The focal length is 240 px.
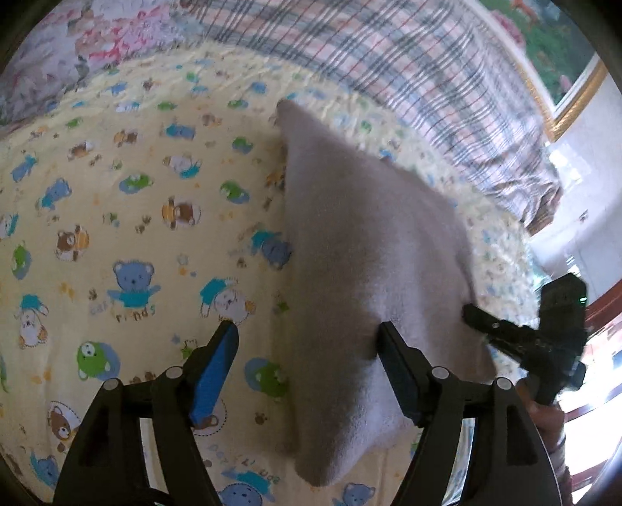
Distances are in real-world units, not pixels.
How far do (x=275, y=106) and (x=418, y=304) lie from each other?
0.969 ft

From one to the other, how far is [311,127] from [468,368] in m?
0.278

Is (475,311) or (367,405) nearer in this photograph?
(367,405)

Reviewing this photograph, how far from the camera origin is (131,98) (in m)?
0.182

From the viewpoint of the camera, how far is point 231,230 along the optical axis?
0.176 metres

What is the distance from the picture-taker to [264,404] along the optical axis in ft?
0.409

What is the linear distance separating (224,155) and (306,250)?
140mm

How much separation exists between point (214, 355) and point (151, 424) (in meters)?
0.069

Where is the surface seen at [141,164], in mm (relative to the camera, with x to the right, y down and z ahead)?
(-142, -84, 161)

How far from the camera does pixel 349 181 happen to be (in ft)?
0.504

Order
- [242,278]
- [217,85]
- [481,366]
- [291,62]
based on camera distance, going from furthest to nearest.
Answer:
[291,62] → [217,85] → [481,366] → [242,278]

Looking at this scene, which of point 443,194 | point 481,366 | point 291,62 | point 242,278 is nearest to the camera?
point 242,278

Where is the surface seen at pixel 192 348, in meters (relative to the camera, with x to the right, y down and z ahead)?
(-0.066, 0.050, 0.123)

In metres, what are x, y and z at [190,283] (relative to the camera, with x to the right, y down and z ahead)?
(-0.074, 0.013, 0.142)

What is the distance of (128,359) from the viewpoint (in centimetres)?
10.0

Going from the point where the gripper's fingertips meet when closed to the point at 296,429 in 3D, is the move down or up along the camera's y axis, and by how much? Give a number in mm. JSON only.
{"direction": "down", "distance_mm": 68}

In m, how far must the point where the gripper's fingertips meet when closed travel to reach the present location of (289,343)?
0.031

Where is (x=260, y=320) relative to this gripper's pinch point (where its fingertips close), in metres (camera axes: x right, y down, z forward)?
(-0.029, 0.003, 0.022)

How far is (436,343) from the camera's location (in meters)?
0.161

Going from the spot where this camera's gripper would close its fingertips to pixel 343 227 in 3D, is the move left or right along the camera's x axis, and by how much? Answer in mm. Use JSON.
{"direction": "right", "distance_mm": 22}

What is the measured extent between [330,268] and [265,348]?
0.215ft

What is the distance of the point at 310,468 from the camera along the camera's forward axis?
0.298ft

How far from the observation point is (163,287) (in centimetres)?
13.2

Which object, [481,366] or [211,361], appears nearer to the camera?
[211,361]

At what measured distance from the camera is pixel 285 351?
0.149 meters

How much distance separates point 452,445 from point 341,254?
108mm

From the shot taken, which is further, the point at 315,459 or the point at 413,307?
the point at 413,307
